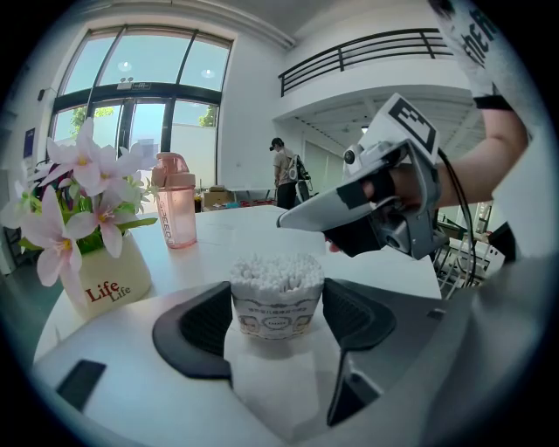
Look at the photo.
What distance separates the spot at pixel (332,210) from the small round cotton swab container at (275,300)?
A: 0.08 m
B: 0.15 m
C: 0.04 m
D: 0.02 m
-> A
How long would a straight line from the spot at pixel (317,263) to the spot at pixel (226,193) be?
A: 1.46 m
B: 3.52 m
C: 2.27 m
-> C
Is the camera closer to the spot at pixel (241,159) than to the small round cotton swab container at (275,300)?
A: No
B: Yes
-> A
